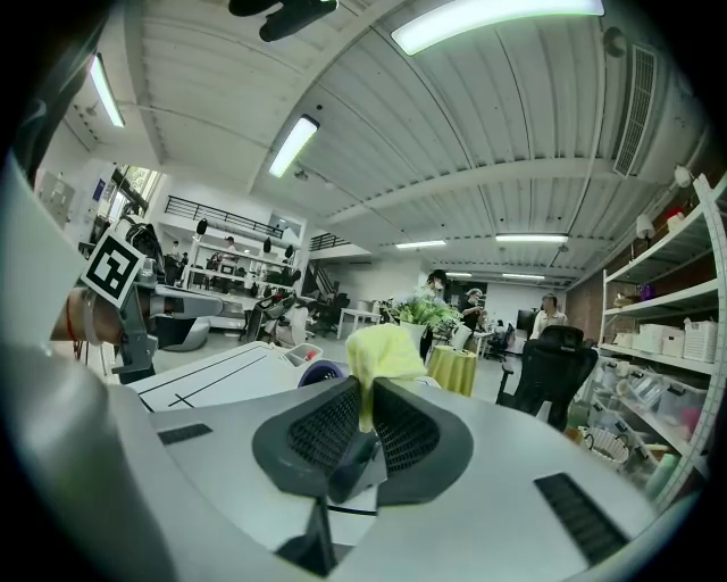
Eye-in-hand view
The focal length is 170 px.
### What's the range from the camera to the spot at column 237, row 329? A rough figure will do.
about 267 cm

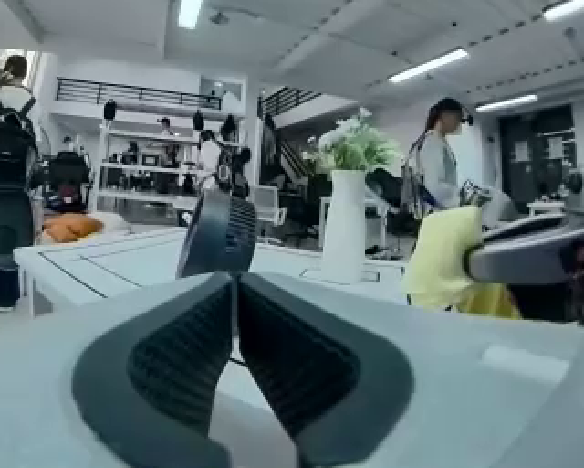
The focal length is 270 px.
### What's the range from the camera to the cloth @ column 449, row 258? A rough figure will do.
about 20 cm

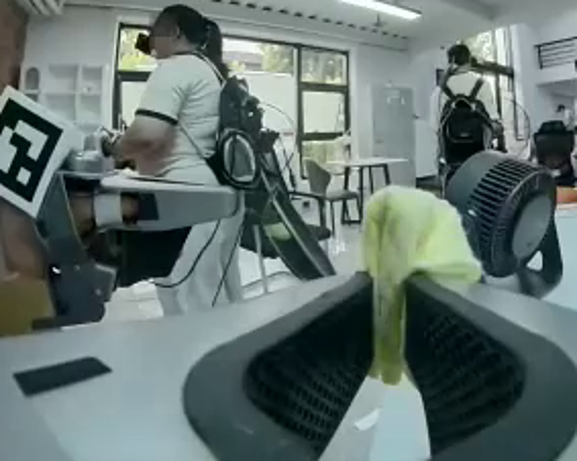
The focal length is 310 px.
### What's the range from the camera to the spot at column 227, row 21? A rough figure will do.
about 365 cm

